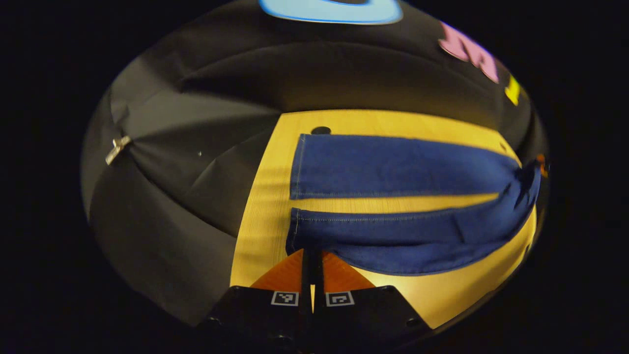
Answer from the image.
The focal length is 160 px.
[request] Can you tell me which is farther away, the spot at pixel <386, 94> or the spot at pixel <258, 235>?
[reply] the spot at pixel <386, 94>
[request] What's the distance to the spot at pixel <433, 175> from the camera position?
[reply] about 31.2 centimetres
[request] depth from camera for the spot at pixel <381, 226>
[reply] about 25.7 centimetres
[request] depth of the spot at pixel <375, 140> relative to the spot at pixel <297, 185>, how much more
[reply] about 5.9 centimetres
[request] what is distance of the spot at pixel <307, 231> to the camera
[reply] about 27.2 centimetres
